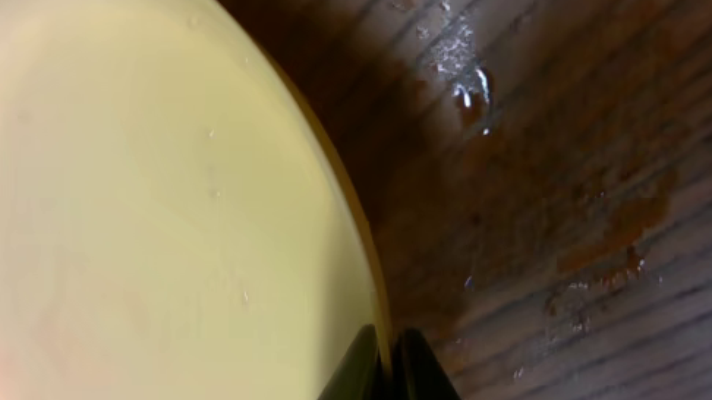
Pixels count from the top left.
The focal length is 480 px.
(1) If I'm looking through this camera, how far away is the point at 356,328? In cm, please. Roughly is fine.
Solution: About 10 centimetres
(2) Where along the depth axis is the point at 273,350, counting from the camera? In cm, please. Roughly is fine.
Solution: About 11 centimetres
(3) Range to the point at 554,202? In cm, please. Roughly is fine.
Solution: About 12 centimetres
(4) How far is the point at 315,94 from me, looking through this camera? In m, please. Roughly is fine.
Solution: About 0.14 metres
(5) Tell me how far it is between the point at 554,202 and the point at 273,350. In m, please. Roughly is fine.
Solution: About 0.08 metres
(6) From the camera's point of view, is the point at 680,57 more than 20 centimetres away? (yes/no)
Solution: No
